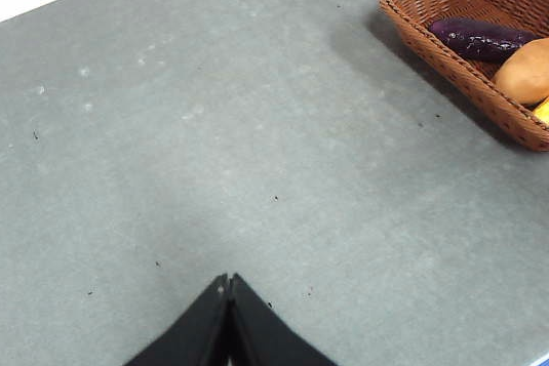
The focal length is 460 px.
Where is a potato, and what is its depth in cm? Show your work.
Location: (528, 71)
Edges: (520, 47), (520, 104)
Span in pixels = 104 - 47 = 57 px
Actual span ~ 6.0 cm
Distance = focal length * actual span / span in pixels = 460 * 6.0 / 57 = 48.4 cm
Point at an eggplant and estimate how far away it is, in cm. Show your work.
Location: (482, 40)
Edges: (478, 60), (485, 22)
Span in pixels = sqrt((485 - 478)**2 + (60 - 22)**2) = 39 px
Actual span ~ 4.6 cm
Distance = focal length * actual span / span in pixels = 460 * 4.6 / 39 = 54.3 cm
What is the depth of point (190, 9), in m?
0.707
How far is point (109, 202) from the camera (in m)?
0.531
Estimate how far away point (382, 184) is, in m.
0.497
